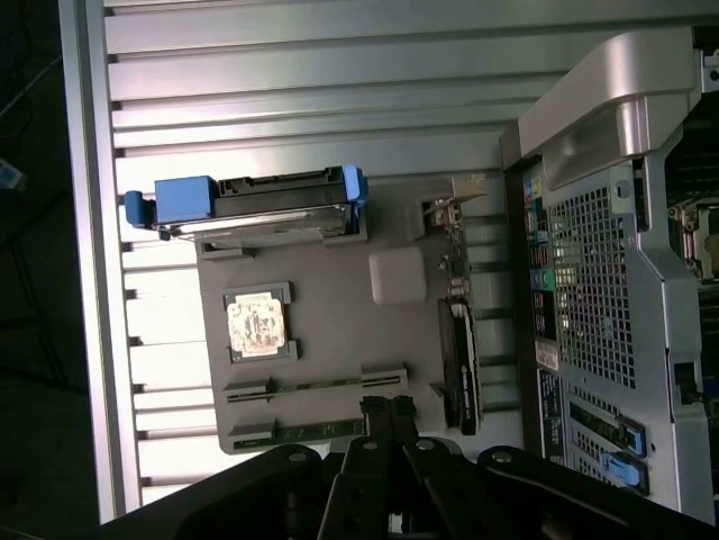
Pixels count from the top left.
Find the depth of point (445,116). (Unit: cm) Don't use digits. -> Thirty-seven centimetres.
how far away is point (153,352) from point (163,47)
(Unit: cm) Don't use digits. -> Twenty-six centimetres.
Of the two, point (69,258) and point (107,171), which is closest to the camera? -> Point (107,171).
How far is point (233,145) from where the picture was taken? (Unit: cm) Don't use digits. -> Thirty-seven centimetres.
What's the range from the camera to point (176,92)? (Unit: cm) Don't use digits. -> Thirty-seven centimetres.
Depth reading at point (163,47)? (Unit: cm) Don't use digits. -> Thirty-seven centimetres.
